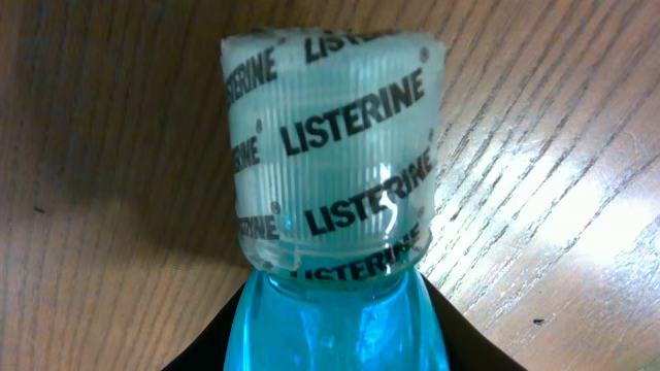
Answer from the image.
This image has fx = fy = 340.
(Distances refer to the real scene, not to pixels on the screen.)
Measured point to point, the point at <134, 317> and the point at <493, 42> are 137 mm apart.
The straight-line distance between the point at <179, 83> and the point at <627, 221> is 137 mm.
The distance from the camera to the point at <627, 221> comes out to 103 mm.
